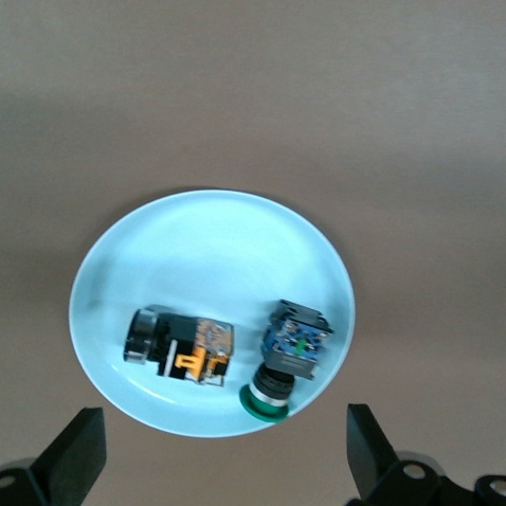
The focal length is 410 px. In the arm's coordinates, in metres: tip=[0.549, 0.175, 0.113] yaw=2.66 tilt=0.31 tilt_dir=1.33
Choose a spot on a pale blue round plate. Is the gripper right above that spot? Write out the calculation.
Pale blue round plate: at (216, 254)
Where the gripper would land: (224, 282)
Offset right in the image ≈ -0.003 m
Offset up in the image ≈ 0.021 m
Image right, in the arm's axes = (cos(yaw), sin(yaw)) = (cos(2.66), sin(2.66)) = (-0.886, 0.463)
Image up, in the arm's axes = (-sin(yaw), cos(yaw)) = (-0.463, -0.886)
Move = offset right × image right + offset up × image up = -0.003 × (-0.886, 0.463) + 0.021 × (-0.463, -0.886) = (-0.007, -0.020) m
Target = tip + move = (0.549, 0.175) + (-0.007, -0.020) = (0.542, 0.155) m
Distance to move = √((-0.007)² + (-0.020)²) = 0.021 m
Lined up (within 0.02 m)? 0.021 ≥ 0.02, so no
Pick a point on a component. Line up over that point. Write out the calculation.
Component: at (191, 348)
Where the gripper would land: (224, 282)
Offset right in the image ≈ -0.022 m
Offset up in the image ≈ -0.027 m
Image right, in the arm's axes = (cos(yaw), sin(yaw)) = (cos(2.66), sin(2.66)) = (-0.886, 0.463)
Image up, in the arm's axes = (-sin(yaw), cos(yaw)) = (-0.463, -0.886)
Move = offset right × image right + offset up × image up = -0.022 × (-0.886, 0.463) + (-0.027) × (-0.463, -0.886) = (0.032, 0.014) m
Target = tip + move = (0.549, 0.175) + (0.032, 0.014) = (0.581, 0.189) m
Distance to move = √(0.032² + 0.014²) = 0.035 m
Lined up to begin with (within 0.02 m)? 0.035 ≥ 0.02, so no
